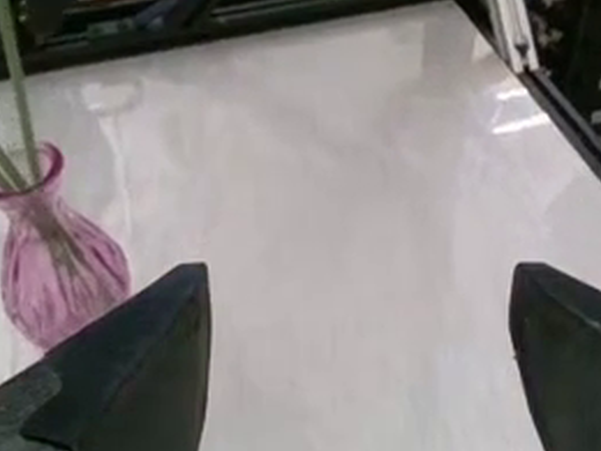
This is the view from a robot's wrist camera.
Query: What distance is pixel (329, 336) from the camera at? [cm]
Result: 38 cm
Query: Please identify which of pixel (428, 285) and pixel (38, 24) is nearest the camera.
Result: Pixel (38, 24)
Query: Which one is less deep in the scene, pixel (308, 412) or pixel (82, 24)?
Result: Pixel (308, 412)
Query: Looking at this photo, what's the depth of pixel (590, 218)? [cm]
Result: 42 cm
Query: how far away is pixel (428, 392) from the camera in this shot
[cm]
Result: 35 cm
